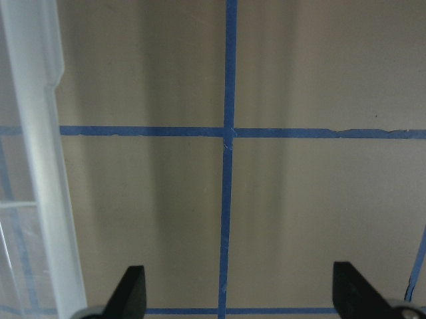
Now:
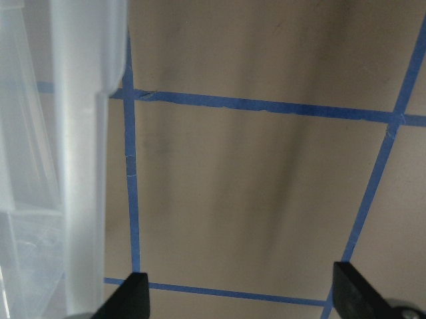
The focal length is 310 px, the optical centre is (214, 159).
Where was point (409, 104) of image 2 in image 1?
[235, 119]
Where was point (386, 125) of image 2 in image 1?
[222, 138]
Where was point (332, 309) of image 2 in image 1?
[226, 315]
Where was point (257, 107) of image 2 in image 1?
[109, 133]
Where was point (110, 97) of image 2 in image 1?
out of view
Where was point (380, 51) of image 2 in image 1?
[198, 78]
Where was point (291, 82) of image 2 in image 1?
[132, 108]
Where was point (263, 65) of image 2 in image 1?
[105, 97]
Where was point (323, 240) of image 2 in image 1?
[198, 247]
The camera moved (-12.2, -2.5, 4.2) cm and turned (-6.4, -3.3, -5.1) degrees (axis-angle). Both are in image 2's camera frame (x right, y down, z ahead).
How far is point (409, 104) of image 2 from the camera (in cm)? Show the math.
Same point in image 1: (235, 119)
Lens distortion: small
Corrected for the turn = (235, 119) rotated by (6.4, 3.3, 5.1) degrees = (259, 86)
Disparity in x = 259 - 409 = -150 px
Pixels from centre = 259 - 214 = 45 px
Depth = (focal length * move right - pixels from centre * move ahead) / disparity = (310 * (-12.2) - 45 * 4.2) / (-150) = (-3782 - 189) / (-150) = -3971 / (-150) = 26.5 cm
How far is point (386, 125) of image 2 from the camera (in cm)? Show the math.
Same point in image 1: (222, 138)
Lens distortion: small
Corrected for the turn = (222, 138) rotated by (6.4, 3.3, 5.1) degrees = (244, 104)
Disparity in x = 244 - 386 = -142 px
Pixels from centre = 244 - 214 = 30 px
Depth = (focal length * move right - pixels from centre * move ahead) / disparity = (310 * (-12.2) - 30 * 4.2) / (-142) = (-3782 - 126) / (-142) = -3908 / (-142) = 27.5 cm
